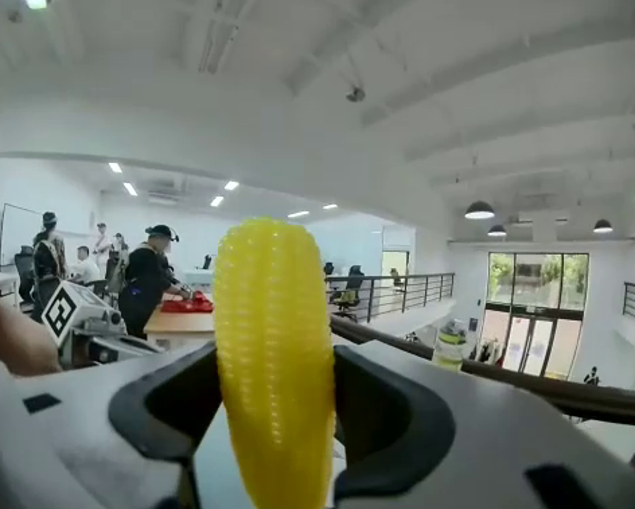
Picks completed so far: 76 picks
Q: What depth does the camera see the point at (193, 143) at?
A: about 173.8cm
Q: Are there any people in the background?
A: Yes, on the left side.
Q: distance camera the corn cob near (272, 364)
A: about 7.3cm
Q: Give the depth of the point at (349, 329) relative to the camera.
A: about 90.0cm
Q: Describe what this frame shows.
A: A gripper with dark fingers holds a yellow corn cob upright in a bright white indoor space with people working in the background and a railing to the right.
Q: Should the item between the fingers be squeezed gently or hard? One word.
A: Gently
Q: At what distance from the camera does the point at (297, 54) appear?
A: about 179.1cm
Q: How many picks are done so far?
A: 76 picks
